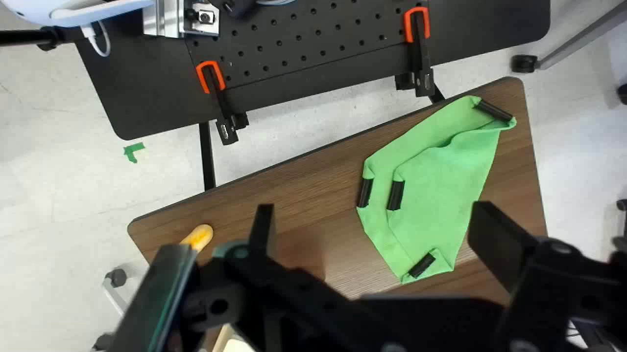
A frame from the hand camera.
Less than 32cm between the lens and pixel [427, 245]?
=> No.
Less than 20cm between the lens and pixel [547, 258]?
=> Yes.
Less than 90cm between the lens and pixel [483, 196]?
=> Yes.
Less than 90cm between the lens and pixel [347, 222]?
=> Yes.
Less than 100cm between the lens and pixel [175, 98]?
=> Yes.
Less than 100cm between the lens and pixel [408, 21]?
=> Yes.
